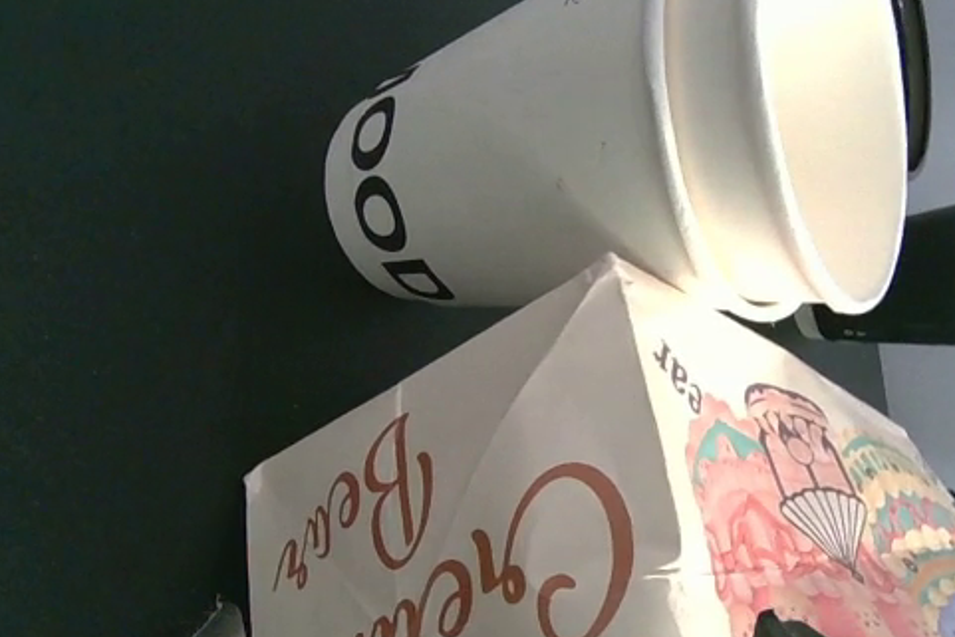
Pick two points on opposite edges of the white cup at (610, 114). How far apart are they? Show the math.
Actual size ≈ 13.4 cm
Edge pixels: (350, 114), (902, 114)
Apparent size = 902 - 350 = 552 px
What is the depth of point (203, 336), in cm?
18.4
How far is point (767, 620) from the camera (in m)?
0.09
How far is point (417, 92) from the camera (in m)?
0.18
